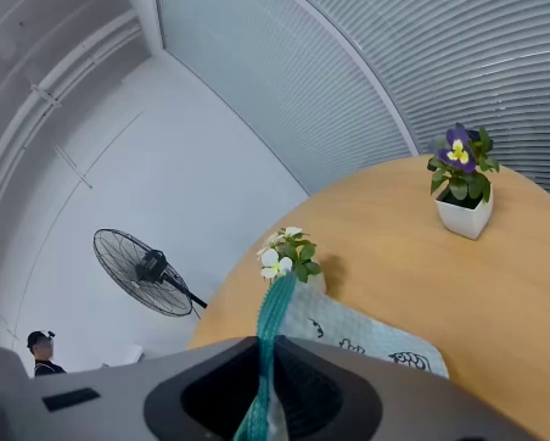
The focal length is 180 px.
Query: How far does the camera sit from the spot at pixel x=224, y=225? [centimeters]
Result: About 155.0 cm.
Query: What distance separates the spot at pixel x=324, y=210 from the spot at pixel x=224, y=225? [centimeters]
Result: About 112.5 cm.
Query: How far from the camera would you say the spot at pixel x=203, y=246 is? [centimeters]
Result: About 151.2 cm.
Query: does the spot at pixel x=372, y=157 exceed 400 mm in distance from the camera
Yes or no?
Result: Yes.
